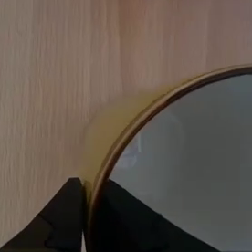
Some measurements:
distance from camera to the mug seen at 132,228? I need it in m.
Its depth is about 0.070 meters.
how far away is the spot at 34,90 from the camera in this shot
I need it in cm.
Close to 19.0 centimeters.
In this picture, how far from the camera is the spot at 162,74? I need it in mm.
Close to 212 millimeters.
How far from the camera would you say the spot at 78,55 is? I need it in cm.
Approximately 19.7 centimeters.
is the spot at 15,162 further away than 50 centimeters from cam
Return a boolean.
False
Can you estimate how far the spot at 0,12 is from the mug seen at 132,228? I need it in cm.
~17.2 centimeters
